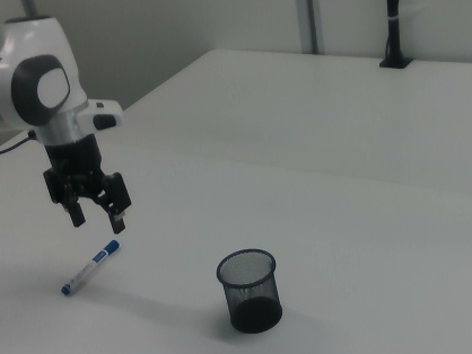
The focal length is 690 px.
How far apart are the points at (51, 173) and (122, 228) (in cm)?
14.5
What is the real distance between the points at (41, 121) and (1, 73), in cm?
7.6
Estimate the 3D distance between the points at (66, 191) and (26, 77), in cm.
25.8
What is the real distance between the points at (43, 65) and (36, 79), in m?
0.030
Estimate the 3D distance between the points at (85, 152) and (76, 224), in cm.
16.1
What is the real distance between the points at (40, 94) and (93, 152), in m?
0.171
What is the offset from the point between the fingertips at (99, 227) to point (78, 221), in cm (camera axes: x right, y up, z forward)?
-4.0, 0.9, 1.3
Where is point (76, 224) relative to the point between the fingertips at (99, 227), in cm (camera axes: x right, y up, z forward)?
-4.2, 0.3, 0.9
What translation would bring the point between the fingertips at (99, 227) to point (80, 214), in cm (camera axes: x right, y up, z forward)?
-3.7, 2.0, 1.5
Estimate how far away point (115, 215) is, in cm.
108.8
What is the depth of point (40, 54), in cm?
92.5
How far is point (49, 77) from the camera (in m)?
0.910
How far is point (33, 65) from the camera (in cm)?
89.9
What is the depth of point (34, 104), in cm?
89.1
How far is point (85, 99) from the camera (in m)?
1.024
